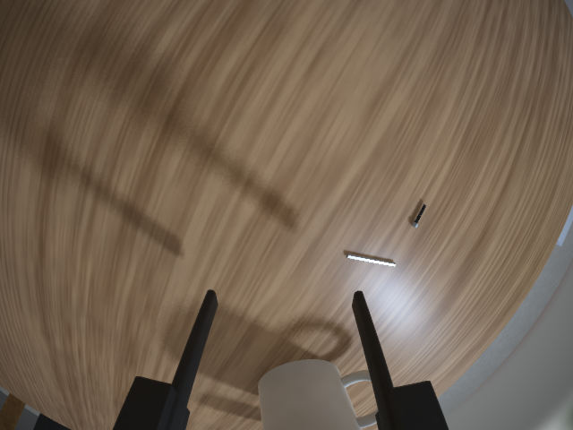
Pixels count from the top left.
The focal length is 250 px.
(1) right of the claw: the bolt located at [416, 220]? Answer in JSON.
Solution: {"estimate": true}
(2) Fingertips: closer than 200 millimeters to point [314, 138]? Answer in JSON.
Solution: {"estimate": true}
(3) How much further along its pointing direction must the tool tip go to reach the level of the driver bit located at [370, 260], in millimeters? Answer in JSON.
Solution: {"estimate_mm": 35}
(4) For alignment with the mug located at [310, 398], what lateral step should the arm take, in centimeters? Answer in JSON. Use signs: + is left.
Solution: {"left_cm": -1.8}
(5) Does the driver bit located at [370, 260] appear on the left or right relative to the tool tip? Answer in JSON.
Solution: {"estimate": "right"}
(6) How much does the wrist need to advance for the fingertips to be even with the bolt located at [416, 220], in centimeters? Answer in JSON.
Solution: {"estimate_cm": 4.1}
